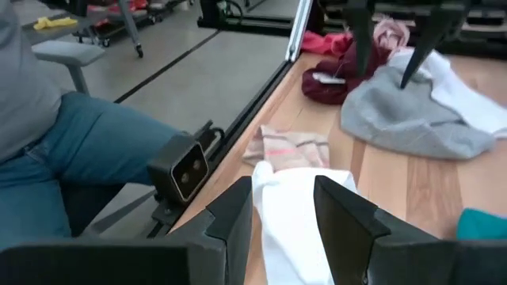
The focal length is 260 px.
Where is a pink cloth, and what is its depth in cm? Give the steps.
Location: (331, 44)
Opposite edges: (326, 55), (327, 34)
Size in the image = √((327 − 326)² + (55 − 34)²) = 21 px
Actual size ≈ 3.6 cm
Depth = focal length × actual size / size in the image = 260 × 3.6 / 21 = 44.6 cm
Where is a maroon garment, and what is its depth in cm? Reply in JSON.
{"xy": [329, 94], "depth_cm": 34.6}
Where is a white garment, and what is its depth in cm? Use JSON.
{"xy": [296, 264], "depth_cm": 15.2}
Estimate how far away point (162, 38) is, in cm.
296.9
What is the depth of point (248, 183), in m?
0.097
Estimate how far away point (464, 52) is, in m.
0.440
